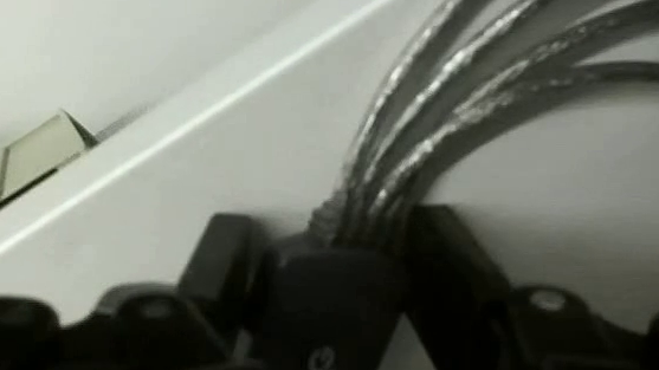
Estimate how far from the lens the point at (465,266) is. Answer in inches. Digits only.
5.7
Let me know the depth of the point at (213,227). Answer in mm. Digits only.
167
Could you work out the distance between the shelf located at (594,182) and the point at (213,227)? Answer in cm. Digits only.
7.2
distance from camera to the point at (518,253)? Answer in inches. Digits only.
7.2
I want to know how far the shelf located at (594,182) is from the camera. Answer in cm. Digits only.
17.6
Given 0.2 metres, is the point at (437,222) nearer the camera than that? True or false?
True.
